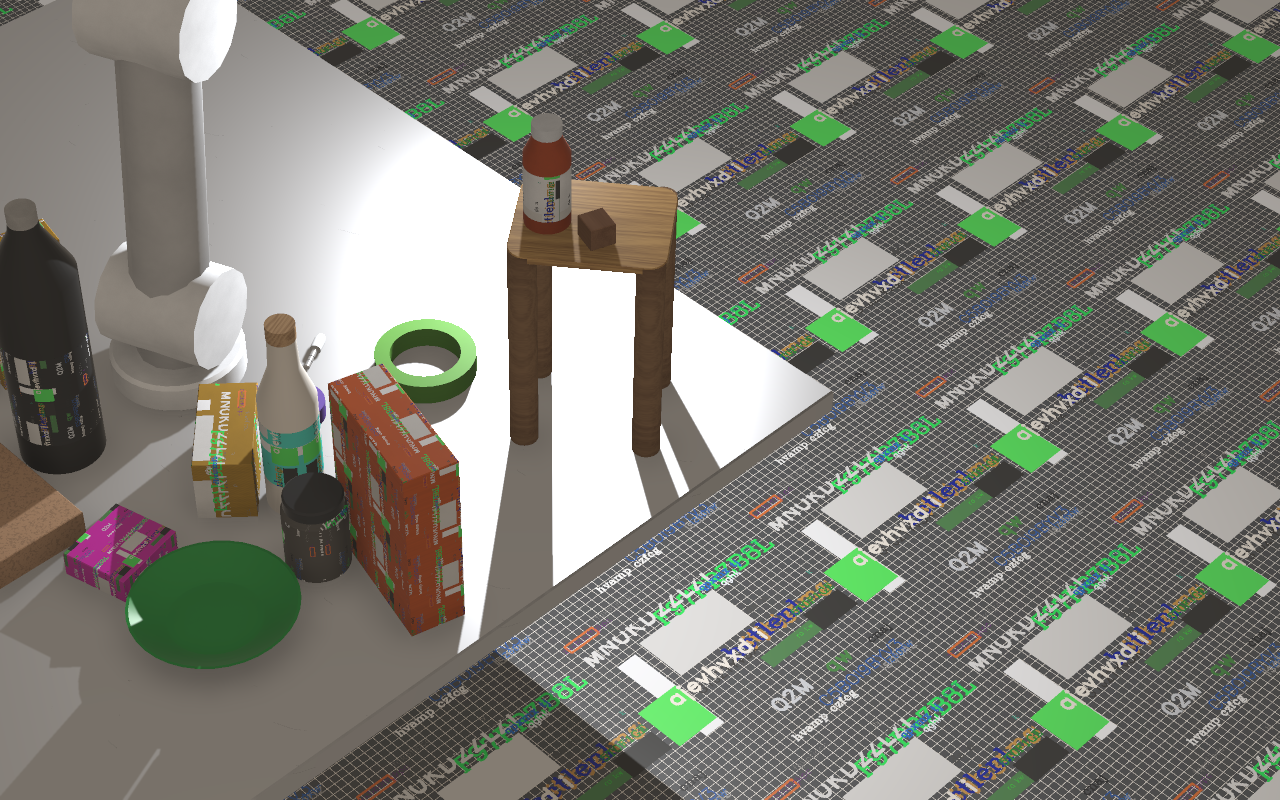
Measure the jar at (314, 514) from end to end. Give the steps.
Physical size ≈ 11.0 cm
Endpoints: (310, 472), (321, 582)
Apparent size = √((321 - 310)² + (582 - 472)²) = 111 px
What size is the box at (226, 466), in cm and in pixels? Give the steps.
Physical size ≈ 13.9 cm
Endpoints: (224, 383), (228, 516)
Apparent size = √((228 - 224)² + (516 - 383)²) = 133 px
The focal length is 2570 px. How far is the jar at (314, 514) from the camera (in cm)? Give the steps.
Distance = focal length · physical size / apparent size = 2570 · 11.0 / 111 = 254.7 cm
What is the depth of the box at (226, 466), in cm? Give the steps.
Distance = focal length · physical size / apparent size = 2570 · 13.9 / 133 = 268.6 cm
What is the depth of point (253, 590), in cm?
249.9
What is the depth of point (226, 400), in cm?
259.7
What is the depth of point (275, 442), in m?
2.513
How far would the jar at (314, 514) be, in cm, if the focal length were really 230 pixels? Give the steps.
Distance = focal length · physical size / apparent size = 230 · 11.0 / 111 = 22.8 cm
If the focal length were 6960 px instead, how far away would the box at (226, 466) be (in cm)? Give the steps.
Distance = focal length · physical size / apparent size = 6960 · 13.9 / 133 = 727.4 cm
